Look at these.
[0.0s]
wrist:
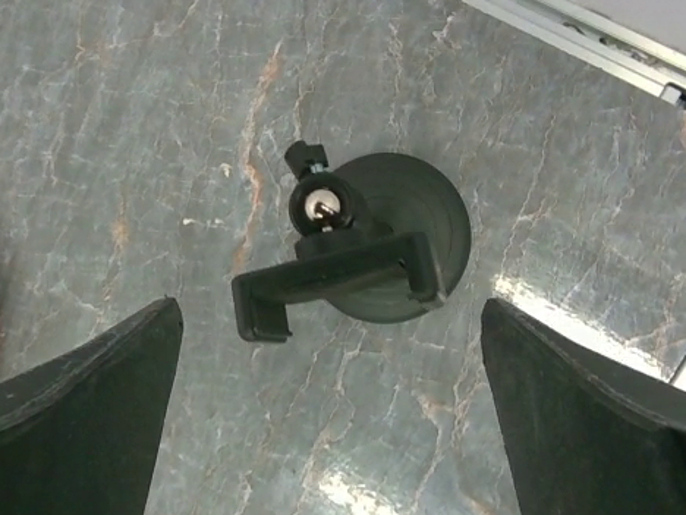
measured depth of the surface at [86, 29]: 448 mm
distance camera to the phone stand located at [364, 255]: 196 mm
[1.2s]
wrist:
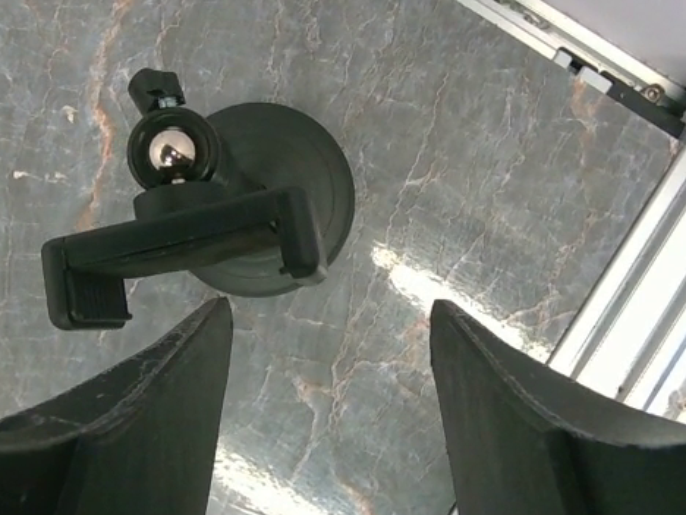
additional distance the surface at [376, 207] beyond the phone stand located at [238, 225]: 191 mm
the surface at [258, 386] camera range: 338 mm
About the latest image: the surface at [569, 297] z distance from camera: 337 mm
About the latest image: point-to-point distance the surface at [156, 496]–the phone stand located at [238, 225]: 74 mm
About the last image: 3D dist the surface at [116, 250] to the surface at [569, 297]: 269 mm
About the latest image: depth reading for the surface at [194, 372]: 110 mm
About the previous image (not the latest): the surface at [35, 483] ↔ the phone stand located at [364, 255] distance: 131 mm
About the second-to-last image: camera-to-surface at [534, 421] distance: 113 mm
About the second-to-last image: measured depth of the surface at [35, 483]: 79 mm
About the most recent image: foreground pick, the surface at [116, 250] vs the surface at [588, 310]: the surface at [116, 250]
